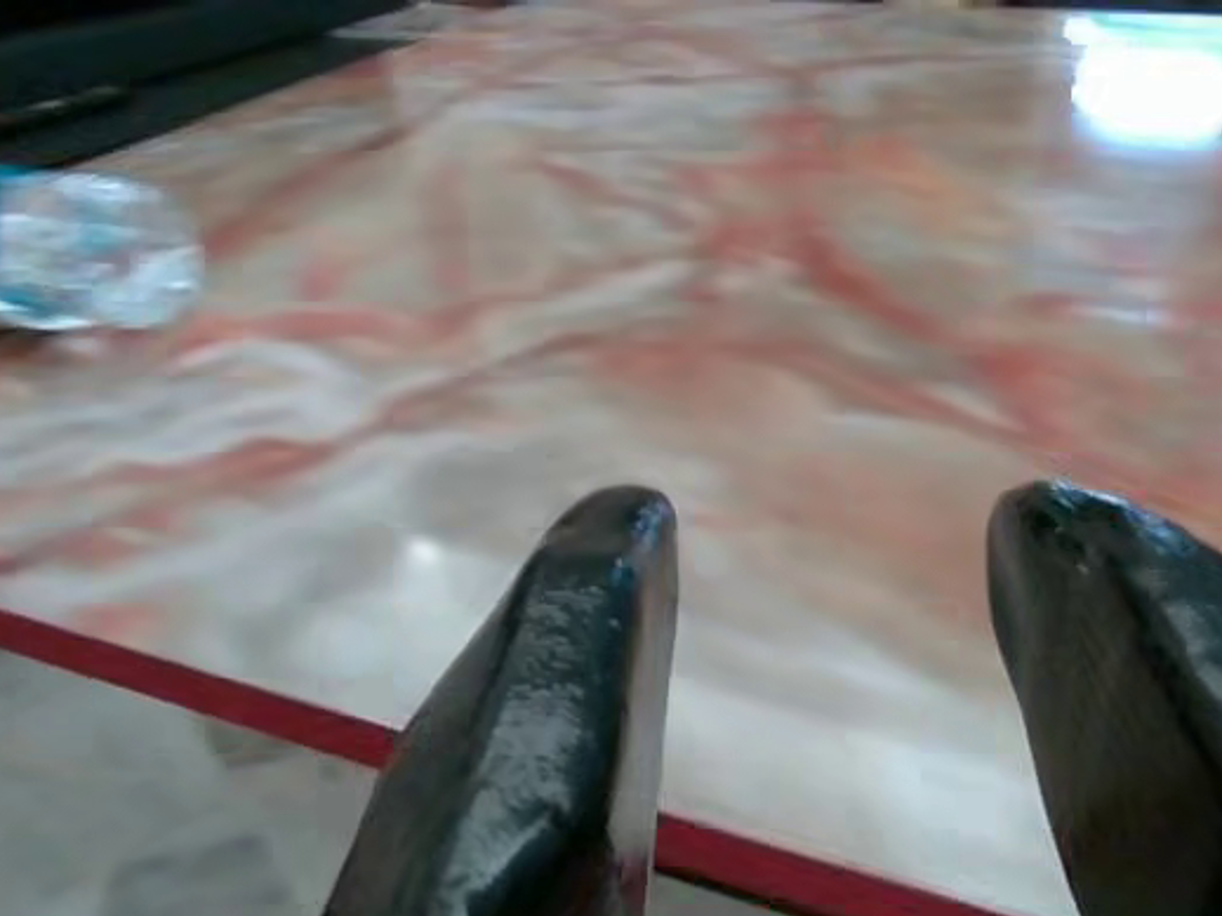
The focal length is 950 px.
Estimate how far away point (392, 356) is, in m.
0.335
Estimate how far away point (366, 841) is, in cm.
5.8
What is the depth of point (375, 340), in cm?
34.5
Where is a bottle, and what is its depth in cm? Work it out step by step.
Position in the image: (50, 243)
Endpoints: (72, 173), (72, 328)
Size in pixels = 328 - 173 = 155 px
Actual size ≈ 5.4 cm
Distance from the camera = focal length * actual size / size in pixels = 950 * 5.4 / 155 = 33.1 cm
